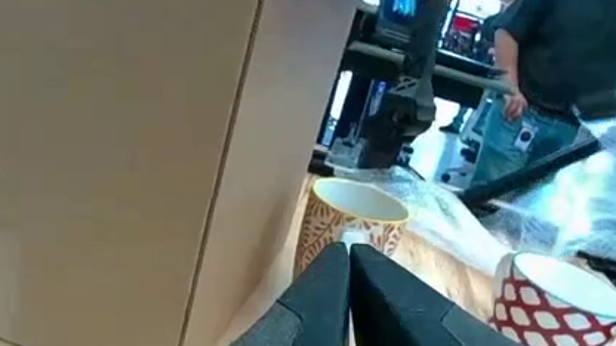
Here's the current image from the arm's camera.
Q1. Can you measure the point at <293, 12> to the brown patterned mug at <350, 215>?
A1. 15.2 cm.

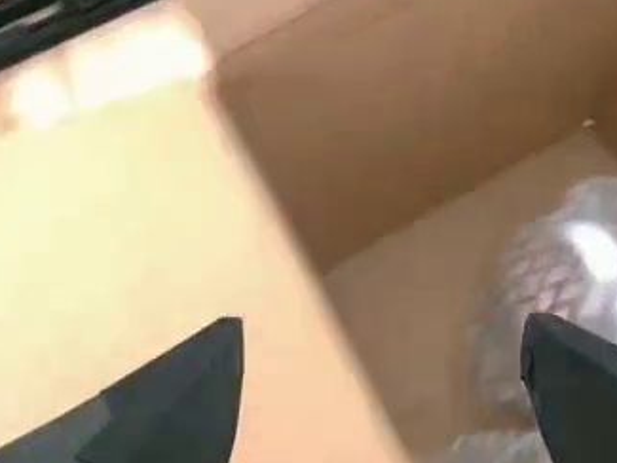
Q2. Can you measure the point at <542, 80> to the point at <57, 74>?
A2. 46.9 cm.

